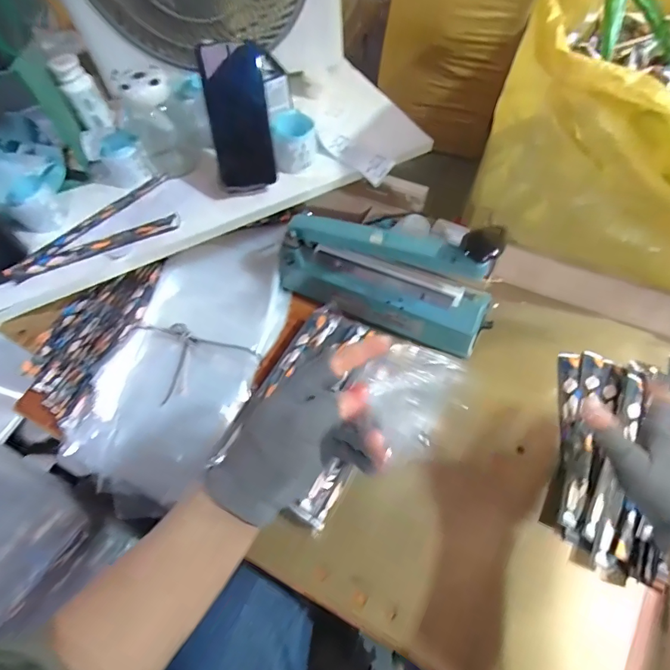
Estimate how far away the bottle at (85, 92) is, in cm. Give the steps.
Opposite edges: (58, 55), (106, 131)
Real size ≈ 13.9 cm
Apparent size = √((106 − 58)² + (131 − 55)²) = 90 px
Focal length ≈ 400 px
Distance = focal length × real size / apparent size = 400 × 13.9 / 90 = 61.8 cm
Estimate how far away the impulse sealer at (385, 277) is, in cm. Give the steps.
Opposite edges: (283, 241), (489, 311)
Real size ≈ 29.5 cm
Apparent size = √((489 − 283)² + (311 − 241)²) = 218 px
Distance = focal length × real size / apparent size = 400 × 29.5 / 218 = 54.1 cm
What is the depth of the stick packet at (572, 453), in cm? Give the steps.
Opposite edges: (574, 353), (574, 529)
Real size ≈ 21.7 cm
Apparent size = 529 − 353 = 176 px
Distance = focal length × real size / apparent size = 400 × 21.7 / 176 = 49.3 cm
